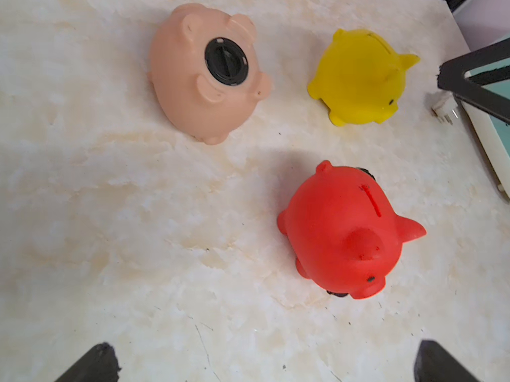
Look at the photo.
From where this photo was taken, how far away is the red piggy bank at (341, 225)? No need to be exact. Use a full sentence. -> Seen from the camera, the red piggy bank at (341, 225) lies at a depth of 30 cm.
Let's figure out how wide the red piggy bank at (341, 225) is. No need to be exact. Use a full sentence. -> Width-wise, the red piggy bank at (341, 225) comes in at 11 cm.
